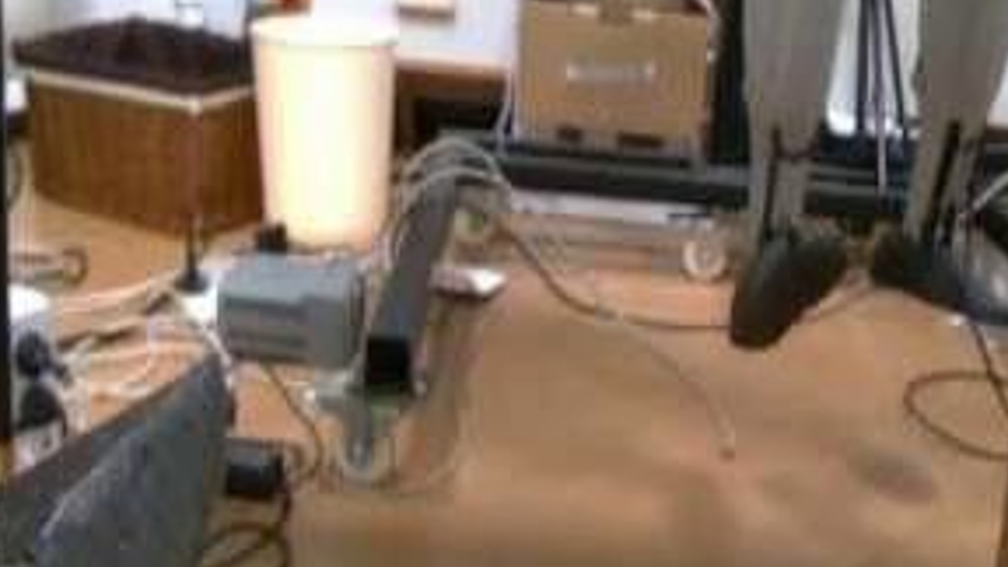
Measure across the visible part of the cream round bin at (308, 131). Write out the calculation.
True span ≈ 20.8 cm
Opposite edges: (260, 131), (390, 131)
Apparent span = 390 - 260 = 130 px
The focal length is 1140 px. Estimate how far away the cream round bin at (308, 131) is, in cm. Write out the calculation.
Distance from the camera = focal length * true span / apparent span = 1140 * 20.8 / 130 = 182.4 cm
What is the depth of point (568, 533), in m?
1.238
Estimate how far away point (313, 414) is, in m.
1.414
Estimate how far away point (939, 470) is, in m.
1.429
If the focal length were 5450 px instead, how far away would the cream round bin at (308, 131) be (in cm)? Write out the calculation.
Distance from the camera = focal length * true span / apparent span = 5450 * 20.8 / 130 = 872.0 cm
